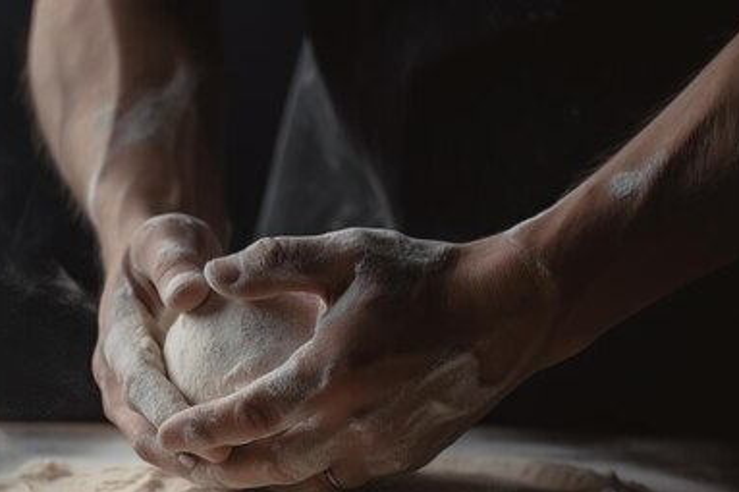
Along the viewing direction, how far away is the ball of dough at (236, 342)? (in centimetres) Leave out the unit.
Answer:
100.1
